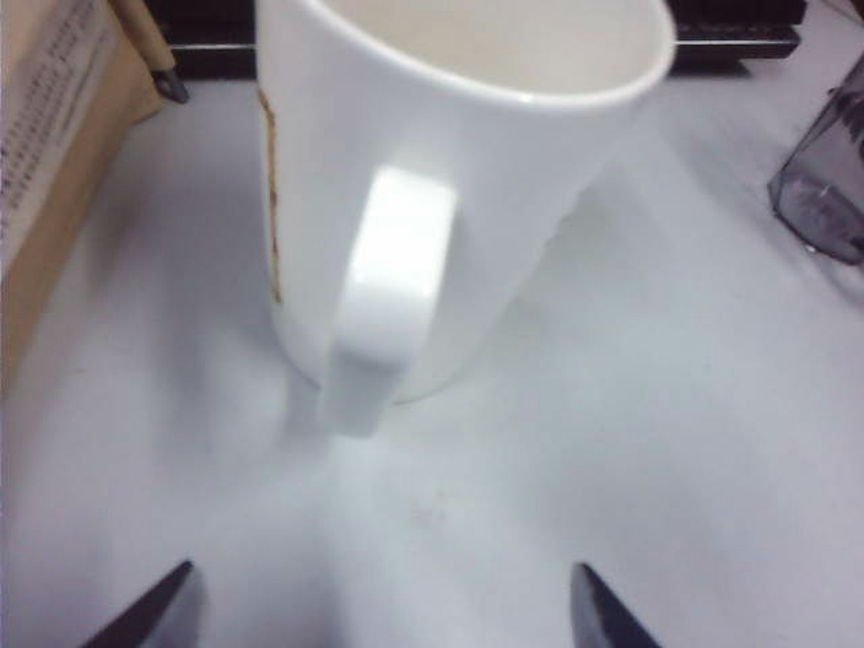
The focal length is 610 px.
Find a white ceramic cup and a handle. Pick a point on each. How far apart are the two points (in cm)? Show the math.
White ceramic cup: pixel (436, 131), depth ≈ 10.1 cm
Handle: pixel (392, 286), depth ≈ 9.7 cm
Difference across the image ≈ 2.7 cm
Depth difference = 10.1 - 9.7 = 0.4 cm
Straight-line distance = √(difference across the image² + depth difference²) = √(2.7² + 0.4²) = 2.7 cm
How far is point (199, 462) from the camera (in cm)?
17.3
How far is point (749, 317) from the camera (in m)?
0.262
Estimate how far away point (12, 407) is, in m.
0.169
